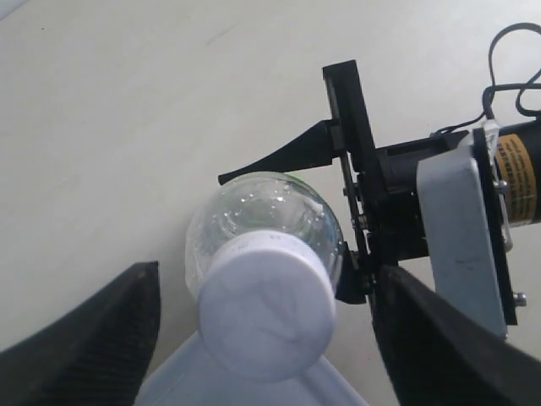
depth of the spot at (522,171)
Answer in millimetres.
Around 221 mm
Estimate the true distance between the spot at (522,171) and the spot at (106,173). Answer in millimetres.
Around 292 mm
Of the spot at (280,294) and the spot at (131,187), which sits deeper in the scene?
The spot at (131,187)
